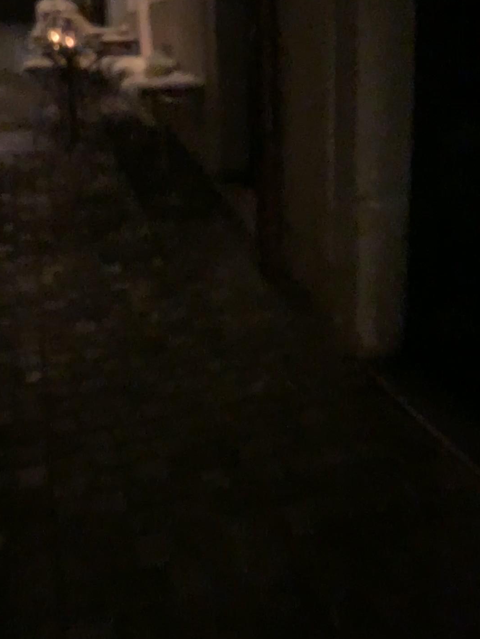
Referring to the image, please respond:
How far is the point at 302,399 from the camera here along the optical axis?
7.58 feet

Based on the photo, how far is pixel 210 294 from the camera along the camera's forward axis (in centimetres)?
302

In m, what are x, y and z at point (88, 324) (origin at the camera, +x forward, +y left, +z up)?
(2.80, 0.58, -0.02)

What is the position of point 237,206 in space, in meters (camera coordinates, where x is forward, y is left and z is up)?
(3.90, 0.01, 0.61)

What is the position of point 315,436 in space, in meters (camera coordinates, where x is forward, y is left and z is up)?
(2.13, -0.22, -0.34)

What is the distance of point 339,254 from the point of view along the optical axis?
8.17 ft

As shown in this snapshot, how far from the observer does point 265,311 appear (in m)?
2.88

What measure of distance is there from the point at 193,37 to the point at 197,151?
0.73 meters

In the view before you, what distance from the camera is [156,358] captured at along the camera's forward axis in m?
2.57

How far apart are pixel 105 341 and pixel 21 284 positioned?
679 mm

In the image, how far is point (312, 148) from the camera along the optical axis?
8.93 ft

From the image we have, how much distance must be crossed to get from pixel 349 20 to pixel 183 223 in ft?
5.83

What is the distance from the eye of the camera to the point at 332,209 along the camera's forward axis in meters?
2.44

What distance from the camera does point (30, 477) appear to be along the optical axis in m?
1.99

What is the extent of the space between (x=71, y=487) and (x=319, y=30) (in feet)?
5.73

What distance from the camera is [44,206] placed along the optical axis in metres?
4.13
